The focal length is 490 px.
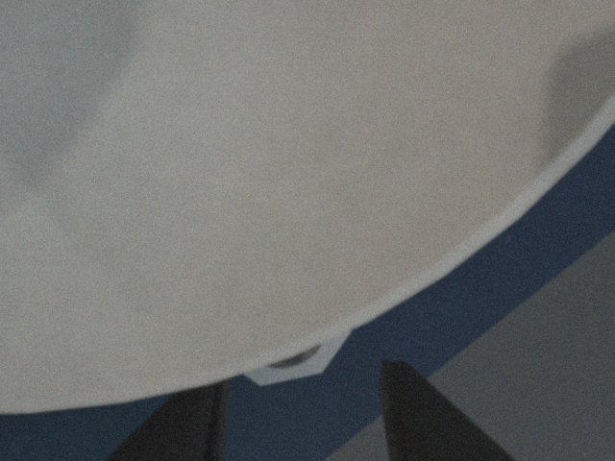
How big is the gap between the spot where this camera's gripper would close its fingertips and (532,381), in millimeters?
2258

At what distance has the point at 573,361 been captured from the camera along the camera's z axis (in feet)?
6.727

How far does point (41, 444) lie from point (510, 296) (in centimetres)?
16.9

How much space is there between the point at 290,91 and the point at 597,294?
2.024 metres

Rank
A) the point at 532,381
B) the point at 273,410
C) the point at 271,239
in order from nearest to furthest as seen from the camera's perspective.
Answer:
the point at 271,239 → the point at 273,410 → the point at 532,381

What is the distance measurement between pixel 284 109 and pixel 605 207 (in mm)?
119

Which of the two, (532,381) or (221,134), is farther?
(532,381)

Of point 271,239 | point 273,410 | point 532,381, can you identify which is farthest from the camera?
point 532,381

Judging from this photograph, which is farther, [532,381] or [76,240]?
[532,381]

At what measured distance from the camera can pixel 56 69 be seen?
8.9 centimetres

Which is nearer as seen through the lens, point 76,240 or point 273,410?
point 76,240

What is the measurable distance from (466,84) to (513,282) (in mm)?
114

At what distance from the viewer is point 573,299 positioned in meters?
1.782

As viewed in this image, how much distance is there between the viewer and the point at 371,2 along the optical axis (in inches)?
3.23

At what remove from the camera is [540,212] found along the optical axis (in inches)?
5.91

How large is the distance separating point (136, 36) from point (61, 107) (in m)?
0.019

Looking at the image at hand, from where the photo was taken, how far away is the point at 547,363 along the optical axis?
201.7cm

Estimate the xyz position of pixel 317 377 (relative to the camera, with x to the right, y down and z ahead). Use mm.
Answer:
(4, 53, 178)

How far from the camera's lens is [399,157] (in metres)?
0.076

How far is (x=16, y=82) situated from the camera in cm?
8.7

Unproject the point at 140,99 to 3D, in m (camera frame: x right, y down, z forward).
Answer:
(-0.031, -0.024, 0.092)

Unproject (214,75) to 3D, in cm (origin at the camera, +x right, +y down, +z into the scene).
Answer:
(-1.7, -2.9, 9.2)

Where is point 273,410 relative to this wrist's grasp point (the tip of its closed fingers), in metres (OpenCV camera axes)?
(-0.012, 0.030, 0.057)

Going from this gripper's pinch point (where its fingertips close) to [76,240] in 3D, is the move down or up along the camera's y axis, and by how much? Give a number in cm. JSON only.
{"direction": "up", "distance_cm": 3.6}

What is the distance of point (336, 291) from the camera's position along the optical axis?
0.233 ft

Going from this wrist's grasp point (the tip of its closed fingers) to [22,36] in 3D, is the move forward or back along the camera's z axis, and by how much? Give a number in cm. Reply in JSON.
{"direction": "back", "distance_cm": 4.0}
